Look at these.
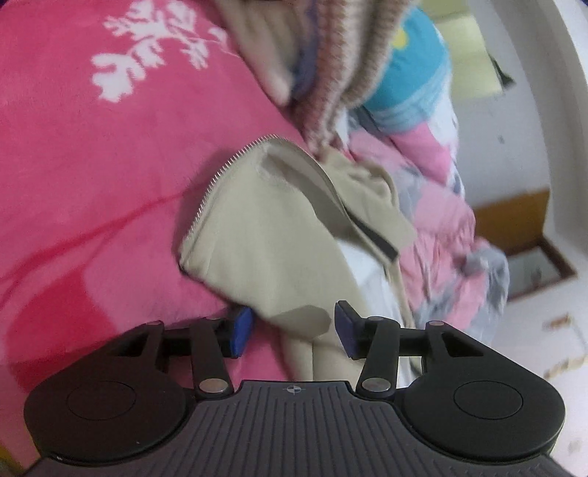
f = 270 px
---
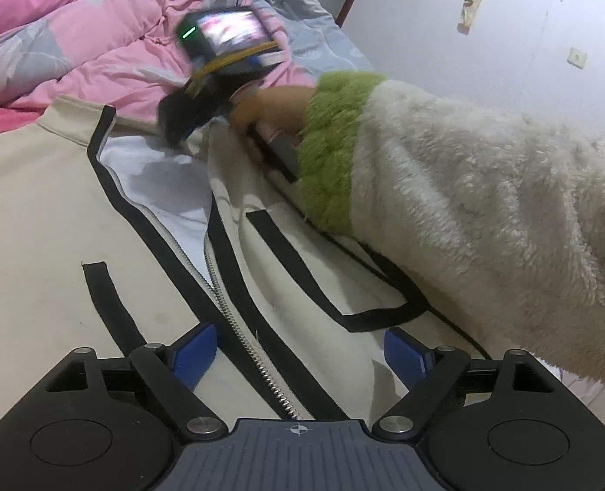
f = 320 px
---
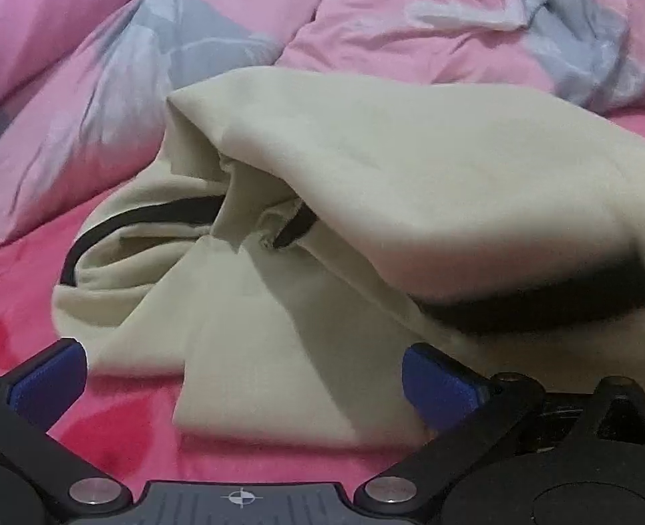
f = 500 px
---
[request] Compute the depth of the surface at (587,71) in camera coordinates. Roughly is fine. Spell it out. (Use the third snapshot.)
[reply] Thirty-four centimetres
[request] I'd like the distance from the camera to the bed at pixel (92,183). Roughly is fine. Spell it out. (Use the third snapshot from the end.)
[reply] Eight centimetres
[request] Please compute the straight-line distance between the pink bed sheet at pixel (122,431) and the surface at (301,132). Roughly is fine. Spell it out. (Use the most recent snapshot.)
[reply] Thirteen centimetres
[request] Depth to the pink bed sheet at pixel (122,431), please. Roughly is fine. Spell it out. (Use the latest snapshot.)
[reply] Seventeen centimetres
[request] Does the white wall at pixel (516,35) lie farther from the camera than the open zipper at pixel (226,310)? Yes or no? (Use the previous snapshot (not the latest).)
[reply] Yes
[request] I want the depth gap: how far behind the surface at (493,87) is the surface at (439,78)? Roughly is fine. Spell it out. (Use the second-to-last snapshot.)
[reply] Eighteen centimetres
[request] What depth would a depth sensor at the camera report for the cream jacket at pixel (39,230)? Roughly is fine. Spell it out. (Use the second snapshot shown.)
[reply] Sixteen centimetres
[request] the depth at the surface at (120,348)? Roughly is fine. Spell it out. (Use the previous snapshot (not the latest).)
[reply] Twelve centimetres
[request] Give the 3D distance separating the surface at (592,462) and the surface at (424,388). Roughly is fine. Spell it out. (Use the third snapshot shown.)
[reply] Six centimetres
